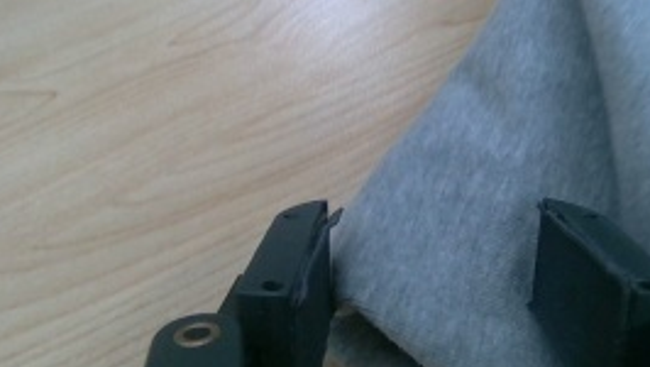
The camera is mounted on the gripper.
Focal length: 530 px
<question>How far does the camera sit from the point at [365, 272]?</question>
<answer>approx. 10.1 cm</answer>
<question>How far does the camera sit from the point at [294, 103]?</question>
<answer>approx. 16.5 cm</answer>
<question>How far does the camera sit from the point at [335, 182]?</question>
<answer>approx. 14.7 cm</answer>
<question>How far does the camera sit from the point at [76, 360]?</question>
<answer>approx. 12.4 cm</answer>
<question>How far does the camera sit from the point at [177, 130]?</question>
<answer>approx. 16.2 cm</answer>
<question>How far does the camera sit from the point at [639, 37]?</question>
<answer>approx. 11.5 cm</answer>
